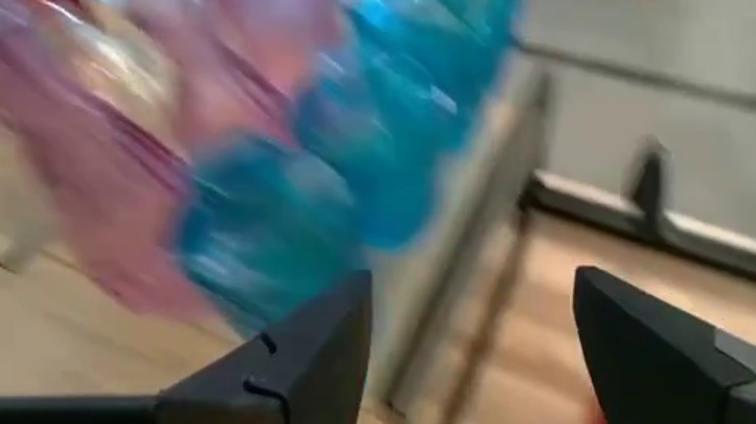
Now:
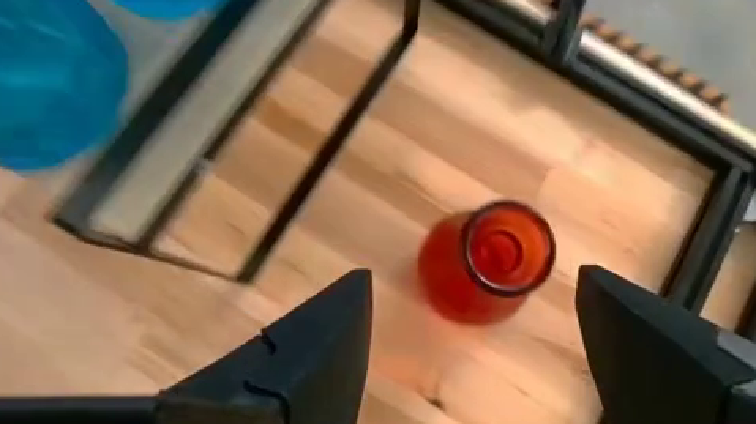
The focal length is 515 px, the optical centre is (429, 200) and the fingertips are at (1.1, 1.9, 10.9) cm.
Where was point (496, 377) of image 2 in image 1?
out of view
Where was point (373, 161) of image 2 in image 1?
[525, 354]
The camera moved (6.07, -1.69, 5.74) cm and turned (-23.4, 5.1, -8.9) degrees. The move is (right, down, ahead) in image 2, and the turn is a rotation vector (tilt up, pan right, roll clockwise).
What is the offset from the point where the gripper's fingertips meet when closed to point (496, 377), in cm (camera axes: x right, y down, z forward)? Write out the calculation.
Same point in image 1: out of view, so can't triangulate
Depth ≈ 31.1 cm
Right of the camera = (x - centre x) × depth / focal length = (496 - 429) × 31.1 / 515 = 4.0 cm
Down from the camera = (y - centre y) × depth / focal length = (377 - 200) × 31.1 / 515 = 10.7 cm
Offset = (right, down, depth) - fingertips = (4.0, 10.7, 31.1) - (1.1, 1.9, 10.9) = (2.9, 8.8, 20.2) cm
Between the fingers? no
